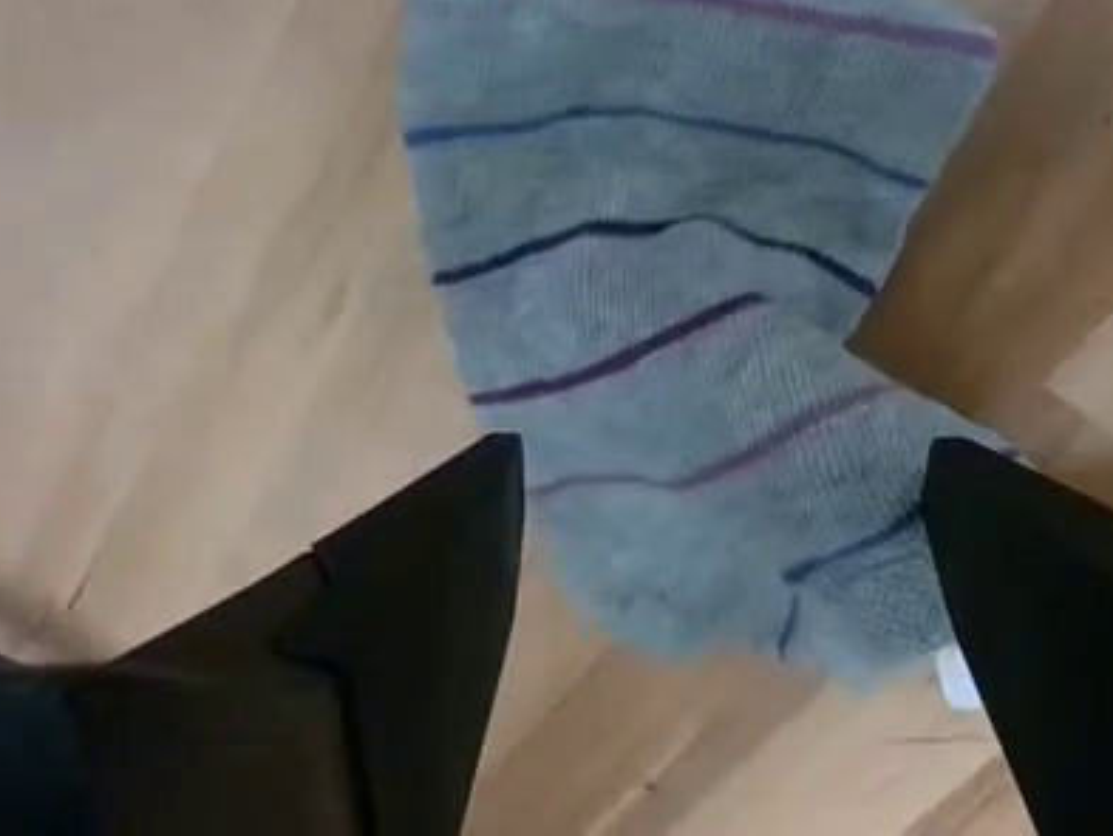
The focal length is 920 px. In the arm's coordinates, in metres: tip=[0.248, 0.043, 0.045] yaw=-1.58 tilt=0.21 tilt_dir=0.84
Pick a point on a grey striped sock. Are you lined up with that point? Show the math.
Grey striped sock: pixel (678, 301)
Going straight down, the gripper lands at: (734, 452)
Gap right in the image: about -0.009 m
Gap up in the image: about 0.020 m
Image right, in the arm's axes = (cos(yaw), sin(yaw)) = (cos(-1.58), sin(-1.58)) = (-0.009, -1.000)
Image up, in the arm's axes = (-sin(yaw), cos(yaw)) = (1.000, -0.009)
Move = gap right * image right + gap up * image up = -0.009 * (-0.009, -1.000) + 0.020 * (1.000, -0.009) = (0.020, 0.009) m
New position = tip + move = (0.248, 0.043) + (0.020, 0.009) = (0.268, 0.052) m
Distance to move = sqrt(0.020^2 + 0.009^2) = 0.022 m
Lined up (within 0.02 m)? 0.022 >= 0.02, so no
